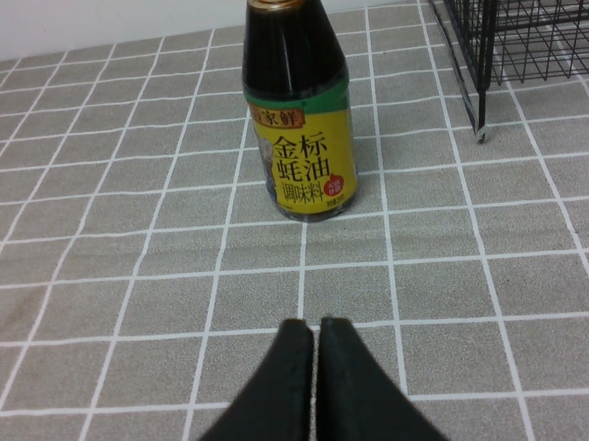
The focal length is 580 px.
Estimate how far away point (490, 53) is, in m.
0.35
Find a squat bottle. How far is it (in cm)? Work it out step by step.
Location: (299, 106)
Edge pixels: (247, 102), (347, 94)
Span in the image = √((347 − 247)² + (102 − 94)²) = 100 px
Real span ≈ 5.3 cm
Distance from the camera = focal length × real span ÷ span in the image = 580 × 5.3 ÷ 100 = 30.7 cm
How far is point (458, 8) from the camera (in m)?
0.46
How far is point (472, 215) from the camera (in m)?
0.33
